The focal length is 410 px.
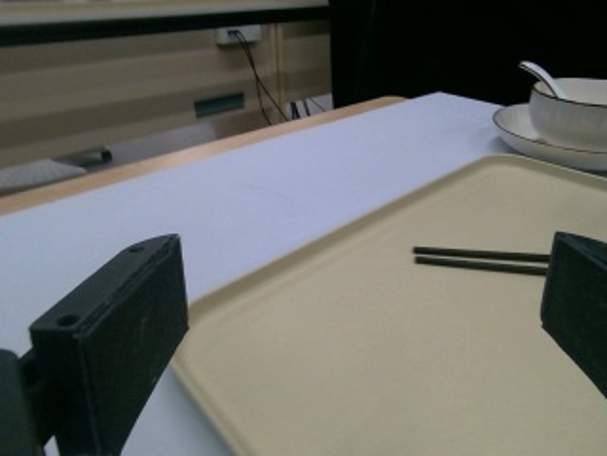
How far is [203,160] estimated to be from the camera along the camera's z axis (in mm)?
453

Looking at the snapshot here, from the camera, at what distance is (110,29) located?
96.6 cm

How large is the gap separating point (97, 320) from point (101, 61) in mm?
1411

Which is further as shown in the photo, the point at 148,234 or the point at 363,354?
the point at 148,234

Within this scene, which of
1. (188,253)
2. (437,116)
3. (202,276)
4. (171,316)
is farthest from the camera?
(437,116)

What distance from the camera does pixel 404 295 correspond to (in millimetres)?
251

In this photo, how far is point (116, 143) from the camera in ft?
4.505

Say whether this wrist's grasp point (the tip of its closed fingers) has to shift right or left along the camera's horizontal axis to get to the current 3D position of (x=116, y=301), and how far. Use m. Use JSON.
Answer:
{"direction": "left", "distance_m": 0.045}

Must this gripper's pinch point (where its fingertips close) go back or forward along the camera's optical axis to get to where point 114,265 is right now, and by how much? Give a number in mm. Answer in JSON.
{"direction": "back", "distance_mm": 32}

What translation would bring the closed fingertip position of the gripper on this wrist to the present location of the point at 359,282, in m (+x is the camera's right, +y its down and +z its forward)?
(0.022, 0.027, 0.150)

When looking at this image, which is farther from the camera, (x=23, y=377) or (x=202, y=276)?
(x=202, y=276)

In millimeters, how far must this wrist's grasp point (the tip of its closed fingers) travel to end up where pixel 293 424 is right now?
106

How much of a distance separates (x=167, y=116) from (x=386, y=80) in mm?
743

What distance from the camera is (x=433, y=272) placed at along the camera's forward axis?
0.882ft

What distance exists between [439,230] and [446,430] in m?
0.166

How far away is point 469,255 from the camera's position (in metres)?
0.278

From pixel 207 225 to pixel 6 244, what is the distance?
0.150m

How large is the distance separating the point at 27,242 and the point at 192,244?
0.129 meters

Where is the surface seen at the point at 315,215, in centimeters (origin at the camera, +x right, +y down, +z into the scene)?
(1.1, -1.0, 34.2)

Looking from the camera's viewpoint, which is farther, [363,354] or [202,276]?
[202,276]

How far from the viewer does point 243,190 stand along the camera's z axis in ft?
1.266

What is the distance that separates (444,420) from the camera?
0.180 m

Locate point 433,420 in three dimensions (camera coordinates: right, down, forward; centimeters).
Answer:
(5.8, 8.5, 18.0)

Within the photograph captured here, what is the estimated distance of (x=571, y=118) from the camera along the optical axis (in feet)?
1.220

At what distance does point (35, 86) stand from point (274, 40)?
79.0 cm

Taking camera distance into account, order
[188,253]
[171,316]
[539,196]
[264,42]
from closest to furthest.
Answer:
[171,316] < [188,253] < [539,196] < [264,42]

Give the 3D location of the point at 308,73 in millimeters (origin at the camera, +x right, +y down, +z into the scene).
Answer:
(21, -628, 1671)
